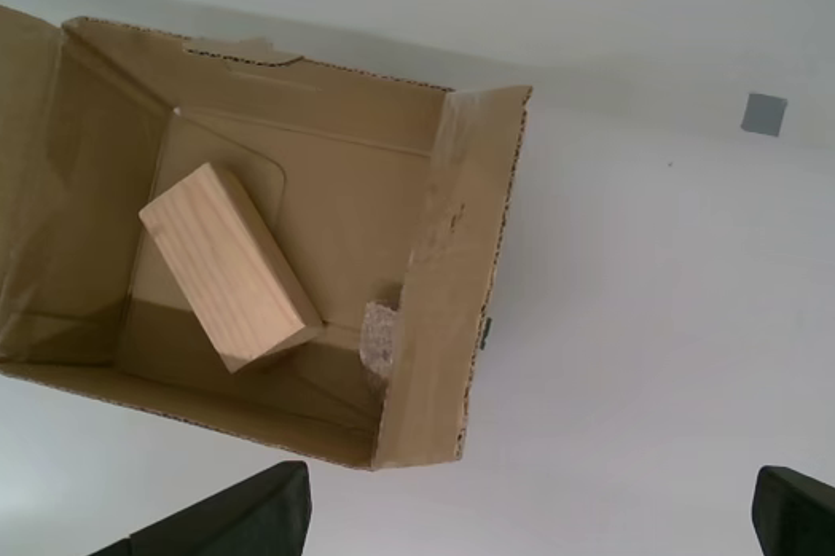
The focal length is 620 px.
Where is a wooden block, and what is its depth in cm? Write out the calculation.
Position in the image: (250, 303)
Edges: (180, 182), (278, 352)
Apparent size = √((278 − 180)² + (352 − 182)²) = 196 px
Physical size ≈ 12.9 cm
Depth = focal length × physical size / apparent size = 620 × 12.9 / 196 = 40.8 cm
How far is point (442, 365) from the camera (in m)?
0.27
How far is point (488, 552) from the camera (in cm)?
42.0
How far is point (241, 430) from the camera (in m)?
0.34
